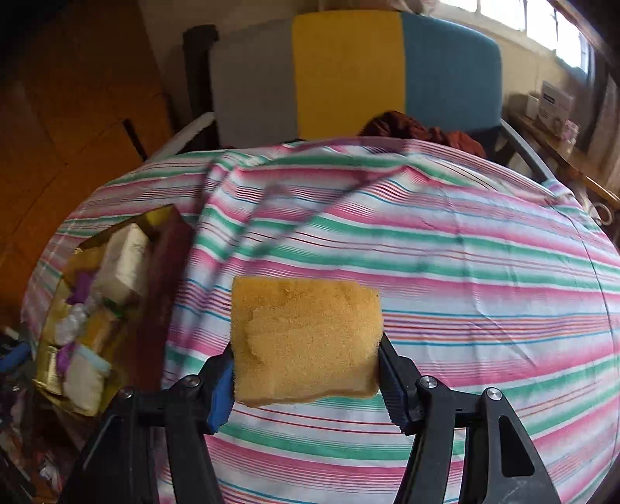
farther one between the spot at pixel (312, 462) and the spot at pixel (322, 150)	the spot at pixel (322, 150)
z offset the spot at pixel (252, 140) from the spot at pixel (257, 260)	59.4 cm
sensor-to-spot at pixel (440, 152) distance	30.4 cm
